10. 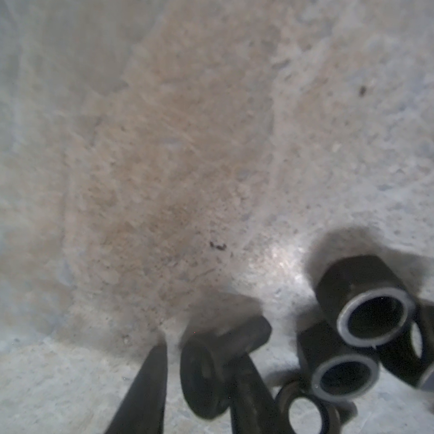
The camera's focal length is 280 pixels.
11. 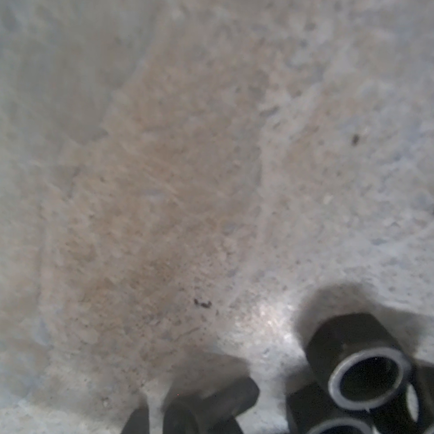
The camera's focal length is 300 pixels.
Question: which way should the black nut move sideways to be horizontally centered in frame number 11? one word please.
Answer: Left.

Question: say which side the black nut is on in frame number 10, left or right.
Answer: Right.

